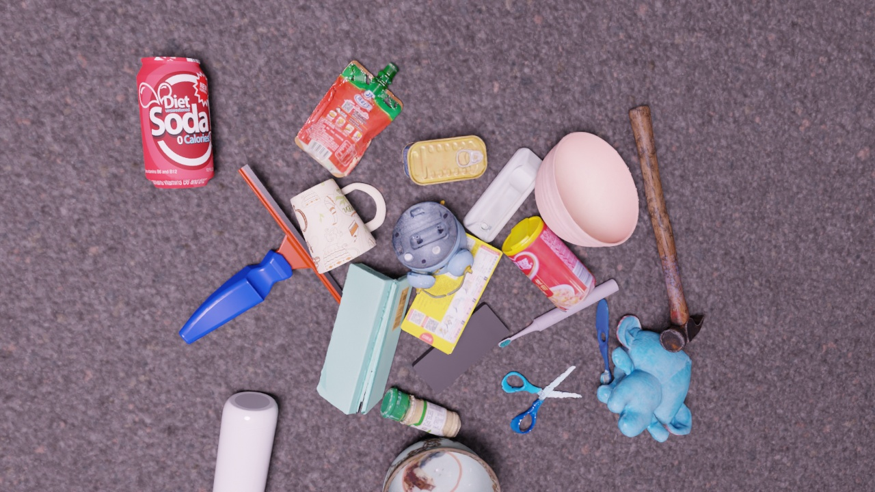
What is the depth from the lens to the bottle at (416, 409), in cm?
86.3
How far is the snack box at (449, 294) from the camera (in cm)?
82.6
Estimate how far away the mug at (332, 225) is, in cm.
78.5
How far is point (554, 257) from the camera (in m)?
0.81
